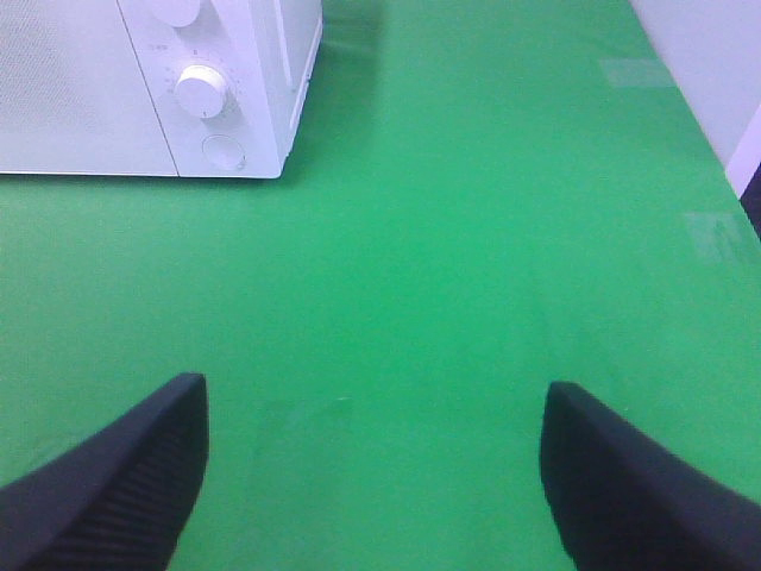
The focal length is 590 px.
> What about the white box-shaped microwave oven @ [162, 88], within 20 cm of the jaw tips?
No
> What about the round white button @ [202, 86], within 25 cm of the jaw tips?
No
